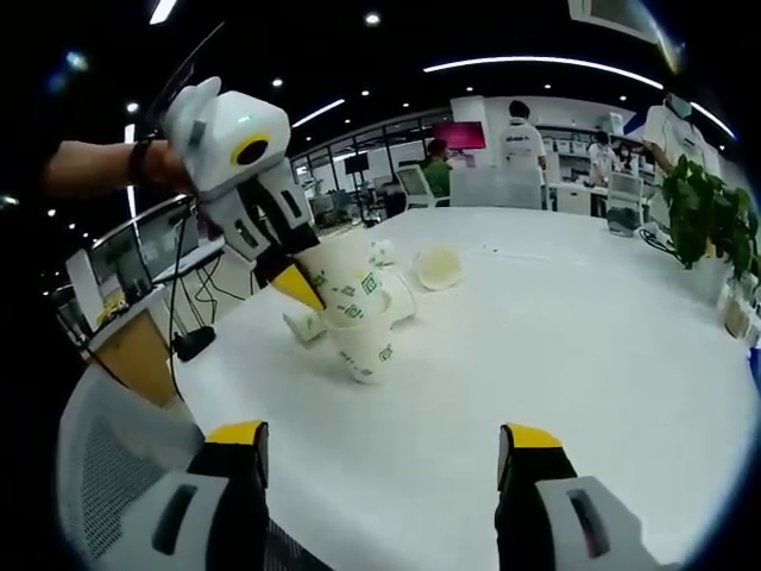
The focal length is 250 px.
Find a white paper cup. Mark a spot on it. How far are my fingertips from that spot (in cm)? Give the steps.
Where the fingertips would meet: pixel (401, 408), depth ~ 12.8 cm
White paper cup: pixel (436, 267), depth ~ 40.8 cm
Forward = object depth - fingertip depth = 40.8 - 12.8 = 28.0 cm
Right of the fingertips ~ 8.2 cm
Down from the fingertips ~ -12.0 cm
Total distance = sqrt(forward**2 + right**2 + down**2) = sqrt(28.0**2 + 8.2**2 + (-12.0)**2) = 31.5 cm
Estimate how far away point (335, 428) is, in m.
0.220
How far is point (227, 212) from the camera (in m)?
0.158
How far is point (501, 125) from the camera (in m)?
3.277
